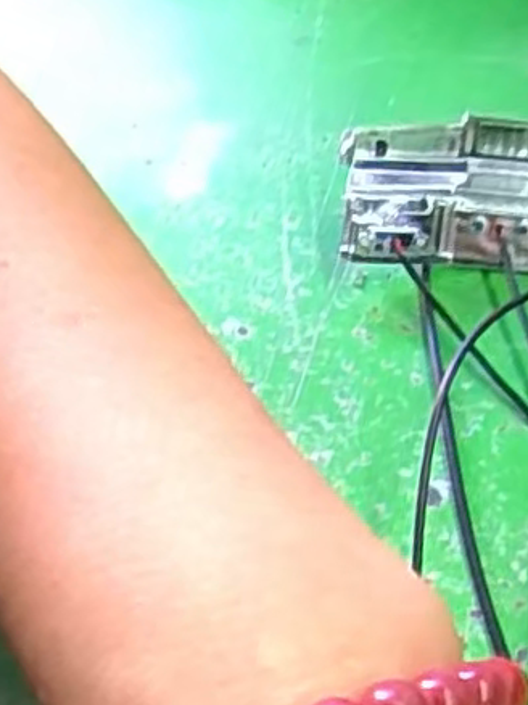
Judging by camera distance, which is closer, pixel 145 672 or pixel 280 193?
pixel 145 672

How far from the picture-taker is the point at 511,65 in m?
0.320

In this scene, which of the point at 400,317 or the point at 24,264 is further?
the point at 400,317

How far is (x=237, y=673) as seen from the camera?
0.114 m

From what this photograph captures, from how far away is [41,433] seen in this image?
0.459ft

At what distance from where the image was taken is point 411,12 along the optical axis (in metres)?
0.342

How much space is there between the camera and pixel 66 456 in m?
0.136

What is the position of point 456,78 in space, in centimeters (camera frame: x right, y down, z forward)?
(6.0, -8.5, 32.2)

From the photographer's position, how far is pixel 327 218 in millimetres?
280

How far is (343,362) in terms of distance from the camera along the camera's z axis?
0.253 meters

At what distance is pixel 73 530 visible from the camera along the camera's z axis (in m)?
0.127

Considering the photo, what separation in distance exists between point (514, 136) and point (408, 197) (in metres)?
0.033

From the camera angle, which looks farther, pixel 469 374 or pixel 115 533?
pixel 469 374

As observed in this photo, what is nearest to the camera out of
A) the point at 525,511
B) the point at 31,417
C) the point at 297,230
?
the point at 31,417

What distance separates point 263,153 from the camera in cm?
30.4

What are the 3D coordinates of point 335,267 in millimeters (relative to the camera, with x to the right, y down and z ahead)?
(19, -22, 267)

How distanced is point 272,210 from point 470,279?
59 mm

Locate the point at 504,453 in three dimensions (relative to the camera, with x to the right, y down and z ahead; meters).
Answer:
(0.056, 0.023, 0.231)

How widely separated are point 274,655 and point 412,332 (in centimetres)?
15.1

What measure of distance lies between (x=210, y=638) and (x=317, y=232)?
0.579 feet

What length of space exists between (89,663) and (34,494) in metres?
0.025

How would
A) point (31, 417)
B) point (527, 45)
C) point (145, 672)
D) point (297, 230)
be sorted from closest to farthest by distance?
point (145, 672) → point (31, 417) → point (297, 230) → point (527, 45)

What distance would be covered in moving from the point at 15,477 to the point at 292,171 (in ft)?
0.586
